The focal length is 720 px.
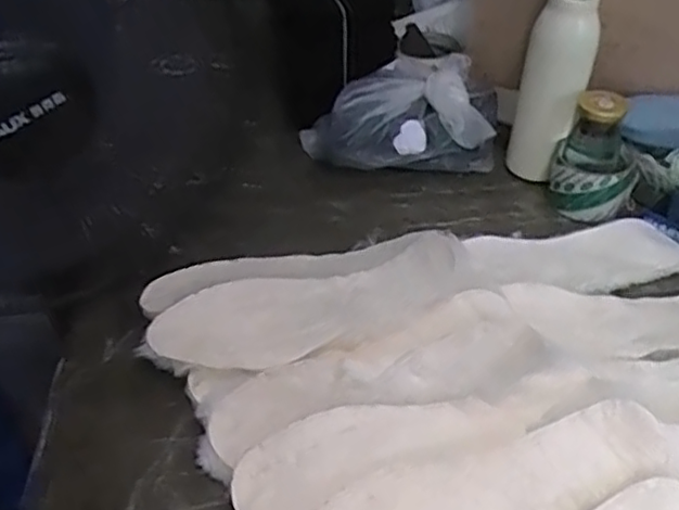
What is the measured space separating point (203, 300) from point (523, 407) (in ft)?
0.89

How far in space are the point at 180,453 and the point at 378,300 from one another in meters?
0.20

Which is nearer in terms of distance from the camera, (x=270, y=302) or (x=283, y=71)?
(x=270, y=302)

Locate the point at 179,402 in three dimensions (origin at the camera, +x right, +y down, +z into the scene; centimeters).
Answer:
(-13.1, 12.0, 58.6)

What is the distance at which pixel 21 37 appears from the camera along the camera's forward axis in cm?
54.8

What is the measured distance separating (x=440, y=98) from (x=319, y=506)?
48.0cm

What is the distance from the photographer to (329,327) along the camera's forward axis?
58.7 centimetres

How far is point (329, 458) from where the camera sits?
50.4 centimetres

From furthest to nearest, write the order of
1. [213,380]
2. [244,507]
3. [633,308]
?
[633,308] → [213,380] → [244,507]

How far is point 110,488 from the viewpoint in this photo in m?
0.53

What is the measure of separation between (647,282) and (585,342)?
0.12 meters

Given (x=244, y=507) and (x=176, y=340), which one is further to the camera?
(x=176, y=340)

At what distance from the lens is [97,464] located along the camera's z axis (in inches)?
22.34

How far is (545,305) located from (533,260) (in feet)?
0.21

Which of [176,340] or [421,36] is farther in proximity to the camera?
[421,36]

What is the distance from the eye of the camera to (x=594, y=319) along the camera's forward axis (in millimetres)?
625

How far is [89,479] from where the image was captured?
551 mm

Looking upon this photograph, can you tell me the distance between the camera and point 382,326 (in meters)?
0.60

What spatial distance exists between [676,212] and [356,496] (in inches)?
17.06

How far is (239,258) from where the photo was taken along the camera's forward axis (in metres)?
0.69

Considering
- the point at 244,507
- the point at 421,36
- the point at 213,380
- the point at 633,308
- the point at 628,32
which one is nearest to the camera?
the point at 244,507

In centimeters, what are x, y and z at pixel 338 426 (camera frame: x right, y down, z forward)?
(0.0, 12.5, 51.8)

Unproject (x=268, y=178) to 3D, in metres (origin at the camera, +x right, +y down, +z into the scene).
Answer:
(-0.084, -0.091, 0.847)
